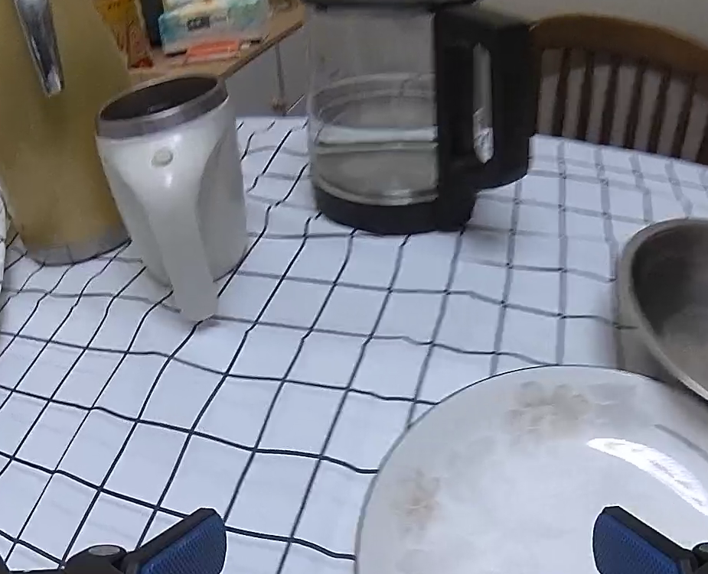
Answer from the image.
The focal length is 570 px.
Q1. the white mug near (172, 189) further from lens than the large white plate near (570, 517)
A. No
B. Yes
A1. B.

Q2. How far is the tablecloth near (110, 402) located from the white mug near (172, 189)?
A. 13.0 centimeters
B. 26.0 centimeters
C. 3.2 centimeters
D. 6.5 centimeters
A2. A.

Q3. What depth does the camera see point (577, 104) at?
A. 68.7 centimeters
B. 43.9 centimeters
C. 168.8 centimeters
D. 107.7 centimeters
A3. D.

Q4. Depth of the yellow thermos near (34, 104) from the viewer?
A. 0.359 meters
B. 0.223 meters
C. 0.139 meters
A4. A.

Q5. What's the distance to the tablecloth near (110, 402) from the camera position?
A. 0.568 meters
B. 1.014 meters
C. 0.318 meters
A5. C.

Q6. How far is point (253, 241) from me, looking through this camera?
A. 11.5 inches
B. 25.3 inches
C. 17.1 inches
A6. C.

